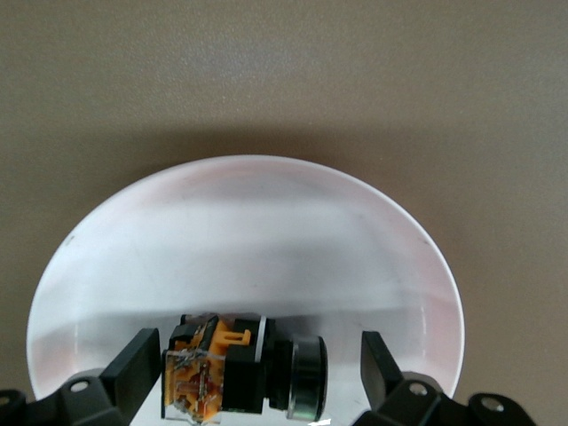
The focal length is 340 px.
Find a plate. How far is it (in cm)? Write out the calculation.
Position in the image: (287, 240)
Edges: (47, 267), (461, 305)
Size in pixels = √((461 − 47)² + (305 − 267)²) = 416 px
Actual size ≈ 16.7 cm
Distance from the camera = focal length × actual size / size in pixels = 340 × 16.7 / 416 = 13.6 cm
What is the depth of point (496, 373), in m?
0.179
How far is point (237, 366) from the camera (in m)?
0.134
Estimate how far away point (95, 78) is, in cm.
12.8
